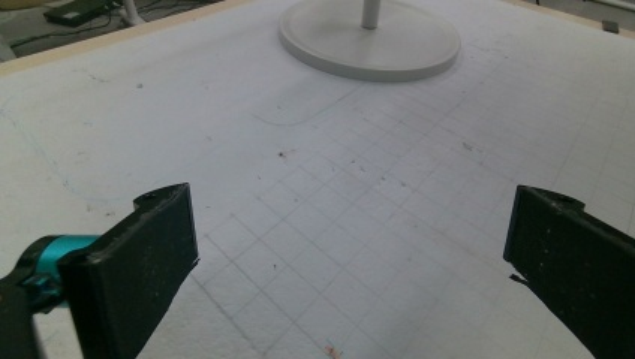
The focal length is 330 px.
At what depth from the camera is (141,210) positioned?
0.251 feet

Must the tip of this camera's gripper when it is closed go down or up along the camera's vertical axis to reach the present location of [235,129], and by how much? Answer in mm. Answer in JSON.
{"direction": "up", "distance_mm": 46}

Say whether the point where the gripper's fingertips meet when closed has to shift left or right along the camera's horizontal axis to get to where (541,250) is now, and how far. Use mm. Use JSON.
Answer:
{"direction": "right", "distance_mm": 48}

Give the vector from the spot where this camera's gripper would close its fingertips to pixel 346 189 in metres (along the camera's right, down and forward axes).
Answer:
(0.010, -0.001, 0.105)

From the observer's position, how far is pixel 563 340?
0.160 m

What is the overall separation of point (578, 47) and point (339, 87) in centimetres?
33.2

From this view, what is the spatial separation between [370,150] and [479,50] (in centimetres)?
23.7

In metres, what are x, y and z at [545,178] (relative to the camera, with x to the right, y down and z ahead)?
(0.168, 0.000, 0.237)

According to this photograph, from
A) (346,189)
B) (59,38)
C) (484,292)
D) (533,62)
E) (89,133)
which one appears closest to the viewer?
(484,292)

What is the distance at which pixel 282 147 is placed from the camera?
24.4 centimetres

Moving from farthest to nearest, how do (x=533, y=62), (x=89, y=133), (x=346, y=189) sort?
(x=533, y=62) > (x=89, y=133) > (x=346, y=189)

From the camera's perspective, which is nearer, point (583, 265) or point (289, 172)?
point (583, 265)

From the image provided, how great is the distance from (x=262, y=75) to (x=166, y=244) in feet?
0.854

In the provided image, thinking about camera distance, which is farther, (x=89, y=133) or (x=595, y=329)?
(x=89, y=133)

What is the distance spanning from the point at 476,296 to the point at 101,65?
36.5 centimetres

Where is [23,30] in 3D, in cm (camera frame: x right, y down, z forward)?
(-147.8, -74.7, 162.5)

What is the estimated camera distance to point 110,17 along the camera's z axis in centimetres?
174.4

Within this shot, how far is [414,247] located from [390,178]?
0.055m

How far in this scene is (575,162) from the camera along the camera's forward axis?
252 millimetres

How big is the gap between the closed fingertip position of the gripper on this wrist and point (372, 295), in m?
0.080

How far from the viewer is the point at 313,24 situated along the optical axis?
369mm

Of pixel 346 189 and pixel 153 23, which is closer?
pixel 346 189

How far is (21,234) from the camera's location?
18.2cm

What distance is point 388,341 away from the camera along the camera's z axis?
155 mm

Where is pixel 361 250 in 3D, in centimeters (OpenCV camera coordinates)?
(2.5, 4.1, 18.8)

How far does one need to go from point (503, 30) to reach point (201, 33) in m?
0.380

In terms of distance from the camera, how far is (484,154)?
25.1 centimetres
